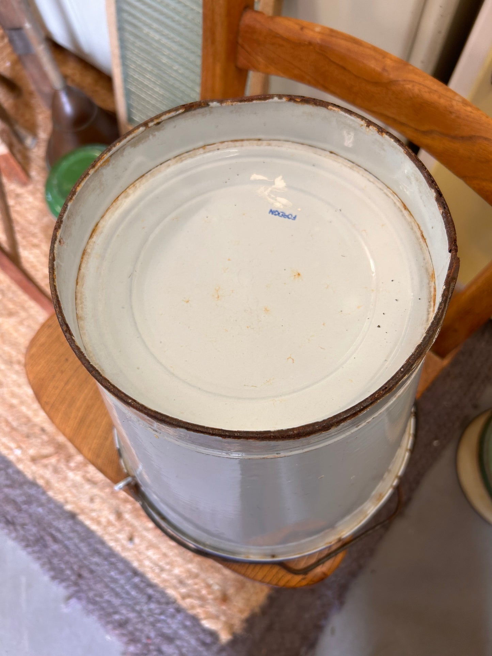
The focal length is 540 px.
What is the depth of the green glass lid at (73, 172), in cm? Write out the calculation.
Edge pixels: (103, 144), (52, 215)
True size ~ 19.4 cm
Size in pixels = sqrt((103 - 52)**2 + (215 - 144)**2) = 87 px
Depth = focal length * true size / size in pixels = 540 * 19.4 / 87 = 120.4 cm
